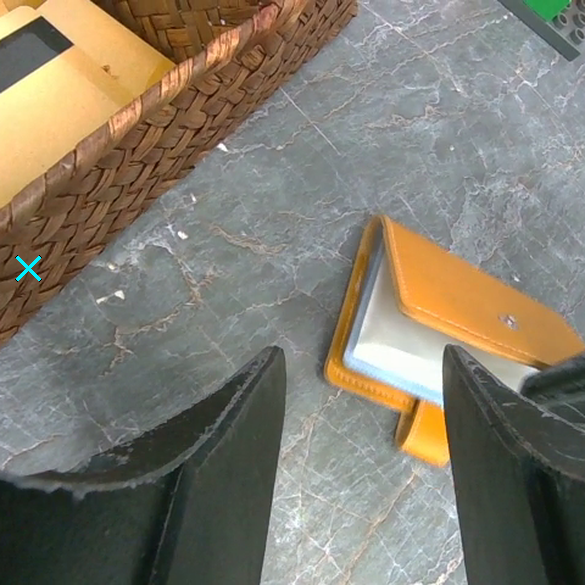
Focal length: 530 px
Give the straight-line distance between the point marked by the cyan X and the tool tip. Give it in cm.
about 8.9 centimetres
